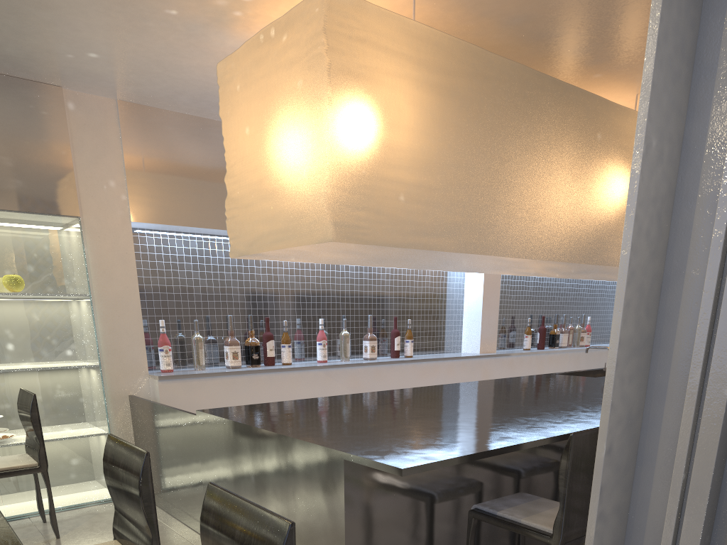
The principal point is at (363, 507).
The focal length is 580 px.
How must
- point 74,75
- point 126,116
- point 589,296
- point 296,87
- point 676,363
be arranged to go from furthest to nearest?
point 589,296 > point 126,116 > point 74,75 > point 296,87 > point 676,363

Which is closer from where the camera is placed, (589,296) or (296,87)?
(296,87)

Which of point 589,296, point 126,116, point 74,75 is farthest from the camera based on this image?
point 589,296

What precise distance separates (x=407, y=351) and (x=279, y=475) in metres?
1.65

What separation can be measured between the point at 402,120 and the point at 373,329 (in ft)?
4.95

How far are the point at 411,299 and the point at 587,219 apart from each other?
123cm

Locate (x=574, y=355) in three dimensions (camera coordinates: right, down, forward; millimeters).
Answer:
(1231, -883, 3405)

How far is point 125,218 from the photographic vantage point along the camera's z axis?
6.03 ft

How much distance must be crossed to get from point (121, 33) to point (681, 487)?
5.19 ft

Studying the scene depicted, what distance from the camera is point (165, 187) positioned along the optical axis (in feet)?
6.18

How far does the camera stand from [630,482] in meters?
0.65

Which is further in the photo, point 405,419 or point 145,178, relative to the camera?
point 145,178

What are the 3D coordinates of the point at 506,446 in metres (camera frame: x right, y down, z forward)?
(0.27, -0.12, 1.11)

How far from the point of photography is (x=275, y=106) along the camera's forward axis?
1209 millimetres

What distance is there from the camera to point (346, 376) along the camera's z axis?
242 cm

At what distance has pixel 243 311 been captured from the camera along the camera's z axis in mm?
2288

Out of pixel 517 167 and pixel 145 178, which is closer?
pixel 517 167

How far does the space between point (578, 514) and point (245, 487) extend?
764 mm

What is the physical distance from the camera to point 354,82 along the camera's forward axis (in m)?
1.11

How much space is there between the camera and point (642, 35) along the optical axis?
1.36 meters

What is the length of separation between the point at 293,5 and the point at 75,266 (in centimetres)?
97

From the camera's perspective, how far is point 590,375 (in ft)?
8.67

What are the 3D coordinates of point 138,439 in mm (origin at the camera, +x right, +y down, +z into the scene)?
(-768, -231, 1990)
